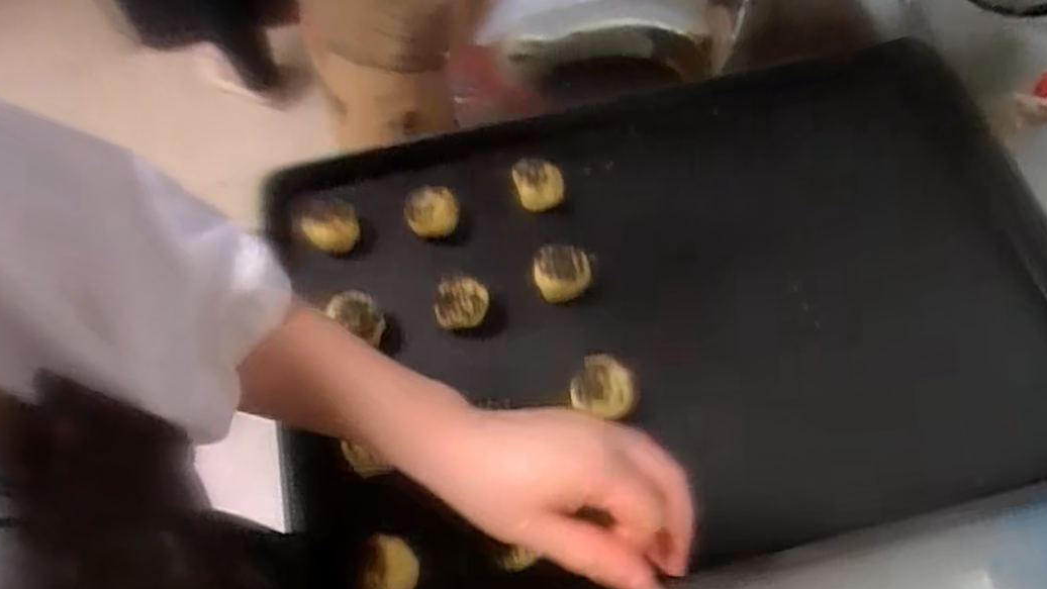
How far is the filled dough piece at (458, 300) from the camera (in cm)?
58.5
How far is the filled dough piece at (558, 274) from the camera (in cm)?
59.2
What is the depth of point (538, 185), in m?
0.61
